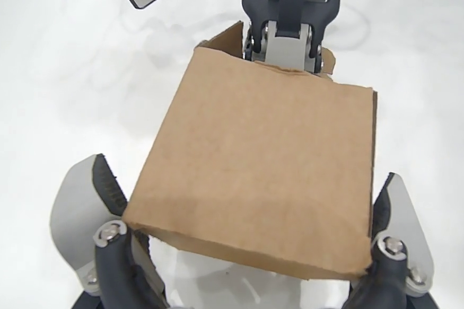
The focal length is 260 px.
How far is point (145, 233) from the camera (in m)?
0.088
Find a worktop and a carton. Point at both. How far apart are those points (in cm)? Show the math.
Worktop: at (38, 102), depth: about 18.9 cm
Carton: at (256, 166), depth: about 9.1 cm
Offset across the image: about 17.5 cm
Depth offset = 18.9 - 9.1 = 9.8 cm
Straight-line distance = sqrt(offset across the image^2 + depth offset^2) = sqrt(17.5^2 + 9.8^2) = 20.1 cm
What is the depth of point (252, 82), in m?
0.108
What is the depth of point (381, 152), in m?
0.194
